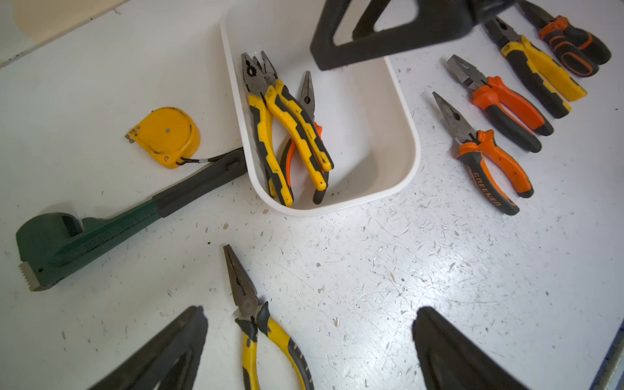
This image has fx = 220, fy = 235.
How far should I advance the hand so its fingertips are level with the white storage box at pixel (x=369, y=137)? 0.215 m
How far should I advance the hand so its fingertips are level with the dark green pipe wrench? 0.098 m
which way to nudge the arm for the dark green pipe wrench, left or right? left
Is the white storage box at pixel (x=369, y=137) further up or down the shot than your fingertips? up
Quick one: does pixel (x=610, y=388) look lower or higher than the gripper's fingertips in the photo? lower
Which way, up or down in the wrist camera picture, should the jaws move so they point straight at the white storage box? up
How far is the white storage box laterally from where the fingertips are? right: 0.074 m
